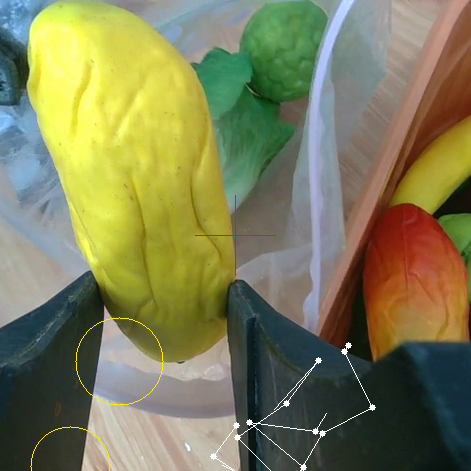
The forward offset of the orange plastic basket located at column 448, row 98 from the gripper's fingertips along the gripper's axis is 15.6 centimetres.
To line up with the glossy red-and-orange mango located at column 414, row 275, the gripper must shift right.
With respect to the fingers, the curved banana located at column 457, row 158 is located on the right.
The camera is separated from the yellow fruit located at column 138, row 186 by 11.3 centimetres.
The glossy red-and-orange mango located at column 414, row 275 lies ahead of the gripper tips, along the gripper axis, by 3.2 centimetres.
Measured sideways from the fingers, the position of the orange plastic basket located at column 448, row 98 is 17.6 centimetres right.
